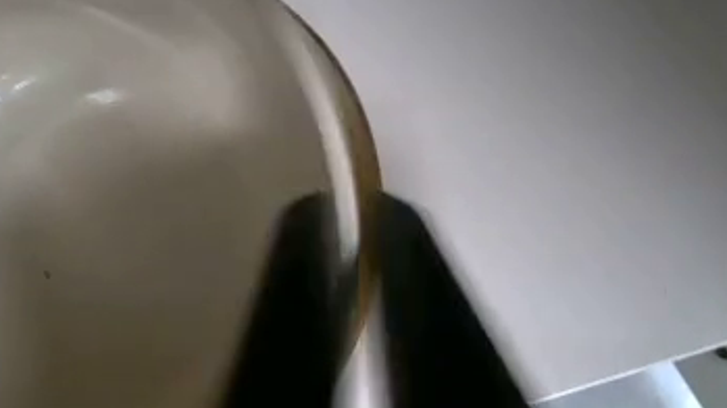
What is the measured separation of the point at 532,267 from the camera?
0.631ft

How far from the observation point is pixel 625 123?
0.190 m

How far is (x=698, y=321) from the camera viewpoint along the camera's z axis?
19.0cm

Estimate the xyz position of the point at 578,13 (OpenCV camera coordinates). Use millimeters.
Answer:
(57, -51, 190)

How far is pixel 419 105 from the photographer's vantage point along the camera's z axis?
0.191 metres

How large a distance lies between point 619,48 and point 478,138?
0.143ft

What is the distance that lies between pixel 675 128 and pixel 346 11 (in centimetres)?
9.3

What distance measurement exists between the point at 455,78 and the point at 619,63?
4.3cm

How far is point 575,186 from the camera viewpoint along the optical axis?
0.192 metres

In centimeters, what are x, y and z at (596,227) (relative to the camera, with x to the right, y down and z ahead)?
(6.3, 0.7, 19.1)

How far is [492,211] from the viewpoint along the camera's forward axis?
192mm

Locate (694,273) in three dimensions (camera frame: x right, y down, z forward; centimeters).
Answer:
(8.8, 1.9, 19.0)

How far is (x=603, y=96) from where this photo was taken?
19.0cm

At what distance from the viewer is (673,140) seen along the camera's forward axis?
0.189 meters

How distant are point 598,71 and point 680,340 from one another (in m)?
0.076

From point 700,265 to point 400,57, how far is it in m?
0.098

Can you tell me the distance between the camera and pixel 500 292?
192 mm

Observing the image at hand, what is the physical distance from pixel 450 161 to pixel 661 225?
5.8 centimetres
